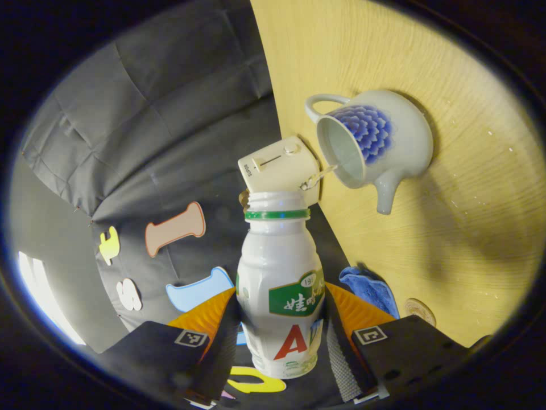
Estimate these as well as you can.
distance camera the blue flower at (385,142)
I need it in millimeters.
93

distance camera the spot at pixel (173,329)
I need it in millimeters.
59

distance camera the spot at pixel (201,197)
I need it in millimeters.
695

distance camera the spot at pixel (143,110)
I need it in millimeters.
515

